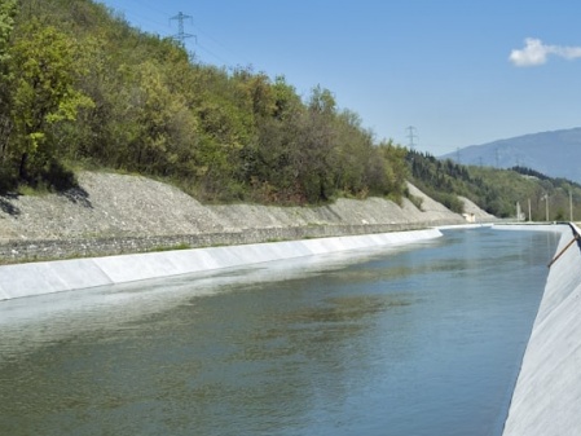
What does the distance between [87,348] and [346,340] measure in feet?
24.1

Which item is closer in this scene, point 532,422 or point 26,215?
point 532,422

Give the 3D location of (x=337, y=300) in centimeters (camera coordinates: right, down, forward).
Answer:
(196, 350, 3092)

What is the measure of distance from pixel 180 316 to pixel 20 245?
16.2m

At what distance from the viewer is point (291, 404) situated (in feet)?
44.9

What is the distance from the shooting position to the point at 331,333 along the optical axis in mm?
22060

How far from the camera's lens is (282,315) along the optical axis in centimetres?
2674

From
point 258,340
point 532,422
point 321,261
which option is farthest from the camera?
point 321,261

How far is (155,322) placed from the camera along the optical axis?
82.7 feet

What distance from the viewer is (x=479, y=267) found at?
49.0 meters

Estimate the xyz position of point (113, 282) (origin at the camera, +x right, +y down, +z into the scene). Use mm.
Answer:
(-10139, 3703, 41377)

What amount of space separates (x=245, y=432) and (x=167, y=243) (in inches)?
1640

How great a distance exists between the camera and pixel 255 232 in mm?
66990

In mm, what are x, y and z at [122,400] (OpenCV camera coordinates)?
(-3348, 3632, 14403)

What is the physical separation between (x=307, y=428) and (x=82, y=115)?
6198 cm

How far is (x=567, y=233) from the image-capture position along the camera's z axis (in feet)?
245

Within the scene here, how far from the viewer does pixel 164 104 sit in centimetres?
7675

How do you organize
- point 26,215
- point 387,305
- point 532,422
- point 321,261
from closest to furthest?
1. point 532,422
2. point 387,305
3. point 26,215
4. point 321,261

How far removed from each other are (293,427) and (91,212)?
46749 mm

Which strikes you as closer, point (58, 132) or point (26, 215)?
point (26, 215)

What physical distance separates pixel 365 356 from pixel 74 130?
4989 cm

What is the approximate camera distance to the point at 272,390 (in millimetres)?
14856
